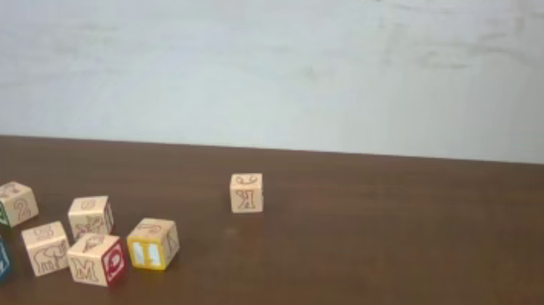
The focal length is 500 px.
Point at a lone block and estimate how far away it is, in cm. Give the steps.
Location: (247, 190)
Edges: (246, 173), (246, 212)
Apparent size = 212 − 173 = 39 px
Real size ≈ 3.8 cm
Distance from the camera = focal length × real size / apparent size = 500 × 3.8 / 39 = 48.7 cm
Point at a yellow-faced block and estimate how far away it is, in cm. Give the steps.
Location: (152, 242)
Edges: (153, 218), (153, 270)
Apparent size = 270 − 218 = 52 px
Real size ≈ 4.4 cm
Distance from the camera = focal length × real size / apparent size = 500 × 4.4 / 52 = 42.3 cm
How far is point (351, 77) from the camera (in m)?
0.587
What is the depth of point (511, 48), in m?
0.549
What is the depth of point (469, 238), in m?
0.460
